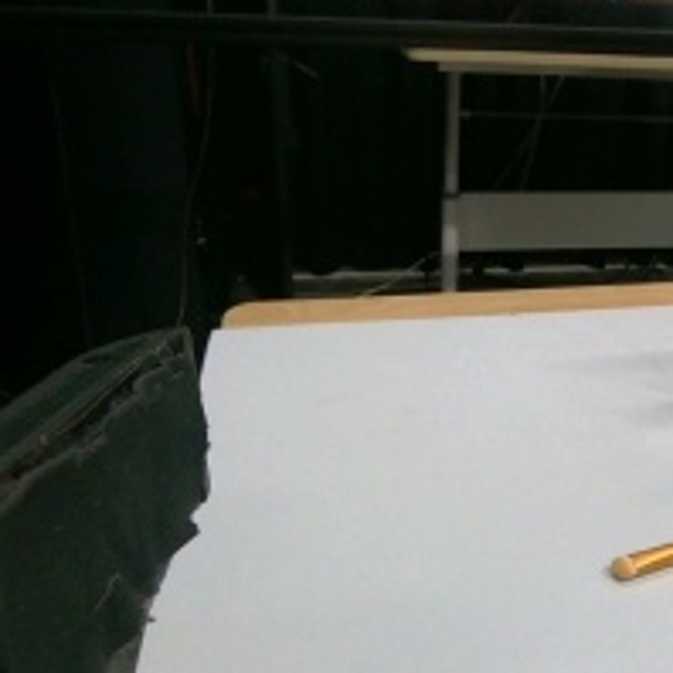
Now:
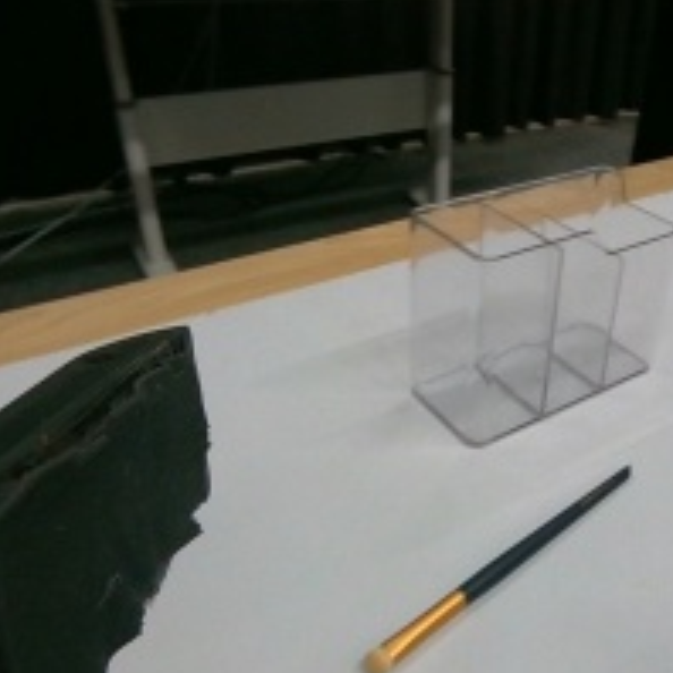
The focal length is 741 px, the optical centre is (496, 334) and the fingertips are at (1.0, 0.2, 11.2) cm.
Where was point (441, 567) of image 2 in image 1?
out of view
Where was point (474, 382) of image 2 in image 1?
out of view
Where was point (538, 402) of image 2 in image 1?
out of view
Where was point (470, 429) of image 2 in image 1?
out of view
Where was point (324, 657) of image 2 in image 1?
[576, 558]
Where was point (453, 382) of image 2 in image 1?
out of view
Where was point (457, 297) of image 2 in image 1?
out of view
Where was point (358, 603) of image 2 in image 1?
[611, 527]
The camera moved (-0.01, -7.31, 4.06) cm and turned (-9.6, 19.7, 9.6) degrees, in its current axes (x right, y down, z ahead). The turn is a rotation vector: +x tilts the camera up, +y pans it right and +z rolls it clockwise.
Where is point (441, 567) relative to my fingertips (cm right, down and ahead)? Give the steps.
Match in image 1: out of view, so can't triangulate
Estimated depth ≈ 29.3 cm
Right of the camera = (x - centre x) * depth / focal length = (441 - 496) * 29.3 / 741 = -2.2 cm
Down from the camera = (y - centre y) * depth / focal length = (567 - 334) * 29.3 / 741 = 9.2 cm
From the fingertips = (right, down, depth) - fingertips = (-2.2, 9.2, 29.3) - (1.0, 0.2, 11.2) = (-3.2, 9.0, 18.1) cm
Would closing now pinch that exact spot? no
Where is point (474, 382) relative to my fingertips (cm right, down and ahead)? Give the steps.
Match in image 1: out of view, so can't triangulate
Estimated depth ≈ 33.8 cm
Right of the camera = (x - centre x) * depth / focal length = (474 - 496) * 33.8 / 741 = -1.0 cm
Down from the camera = (y - centre y) * depth / focal length = (382 - 334) * 33.8 / 741 = 2.2 cm
From the fingertips = (right, down, depth) - fingertips = (-1.0, 2.2, 33.8) - (1.0, 0.2, 11.2) = (-2.0, 2.0, 22.6) cm
Would closing now pinch that exact spot? no
